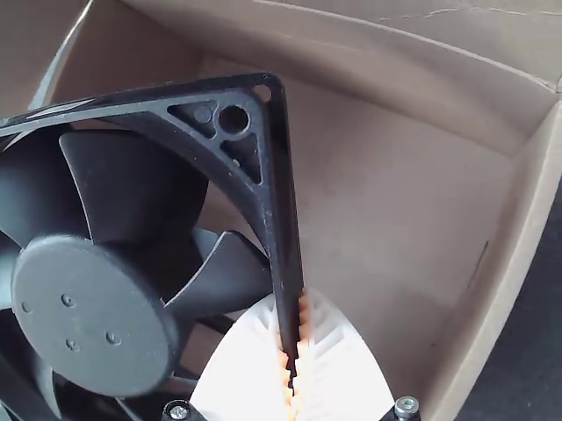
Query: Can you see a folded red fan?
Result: no
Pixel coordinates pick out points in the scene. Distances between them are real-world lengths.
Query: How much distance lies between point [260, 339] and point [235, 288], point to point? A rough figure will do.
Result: around 2 cm
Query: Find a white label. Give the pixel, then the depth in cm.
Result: not in the image
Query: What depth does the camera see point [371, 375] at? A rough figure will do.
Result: around 11 cm
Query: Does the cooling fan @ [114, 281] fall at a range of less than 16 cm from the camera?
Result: yes
